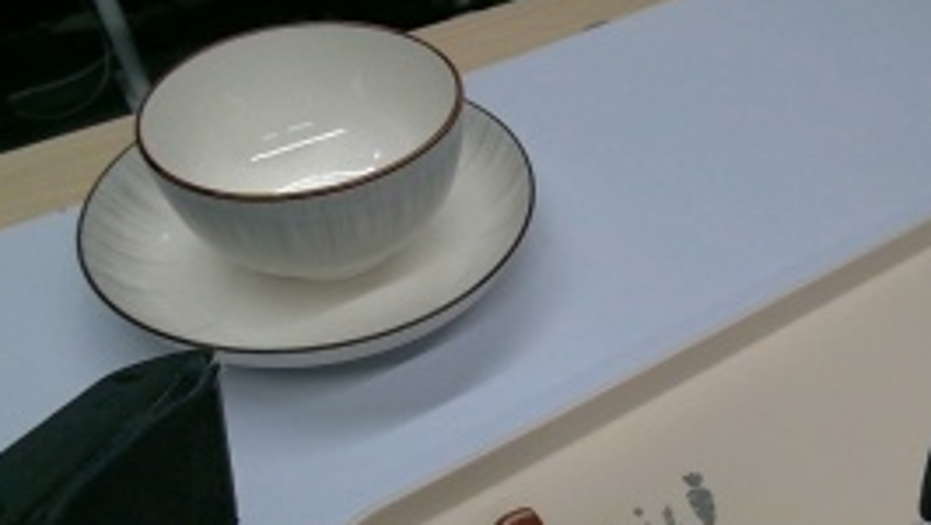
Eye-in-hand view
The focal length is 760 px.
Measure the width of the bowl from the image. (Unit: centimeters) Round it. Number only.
11

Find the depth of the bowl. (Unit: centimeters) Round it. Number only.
31

